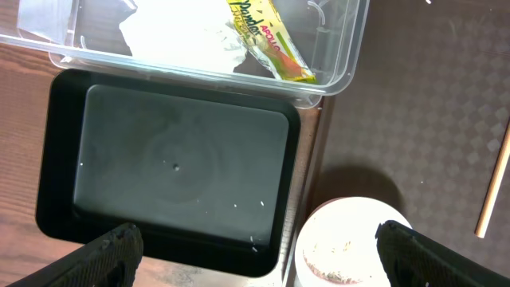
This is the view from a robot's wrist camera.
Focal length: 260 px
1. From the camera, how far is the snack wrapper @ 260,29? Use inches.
10.9in.
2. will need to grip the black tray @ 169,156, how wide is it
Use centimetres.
19.4cm.
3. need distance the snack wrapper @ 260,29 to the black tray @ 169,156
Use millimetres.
179mm.
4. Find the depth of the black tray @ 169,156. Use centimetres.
31.0cm.
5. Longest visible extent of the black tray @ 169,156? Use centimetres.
27.5cm.
